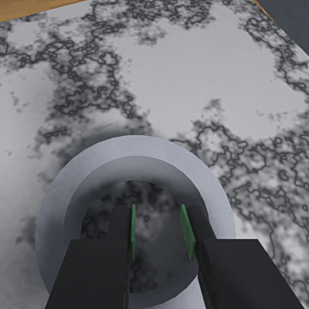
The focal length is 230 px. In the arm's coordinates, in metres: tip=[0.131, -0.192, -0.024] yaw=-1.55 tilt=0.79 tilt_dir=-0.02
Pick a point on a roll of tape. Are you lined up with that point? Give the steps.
Roll of tape: at (117, 168)
Spot straight below the gripper: (148, 226)
Gap right in the image ≈ -0.022 m
Gap up in the image ≈ 0.032 m
Image right, in the arm's axes = (cos(yaw), sin(yaw)) = (cos(-1.55), sin(-1.55)) = (0.021, -1.000)
Image up, in the arm's axes = (-sin(yaw), cos(yaw)) = (1.000, 0.021)
Move = gap right × image right + gap up × image up = -0.022 × (0.021, -1.000) + 0.032 × (1.000, 0.021) = (0.032, 0.023) m
Target = tip + move = (0.131, -0.192) + (0.032, 0.023) = (0.163, -0.169) m
Distance to move = √(0.032² + 0.023²) = 0.039 m
Lined up (within 0.02 m)? 0.039 ≥ 0.02, so no
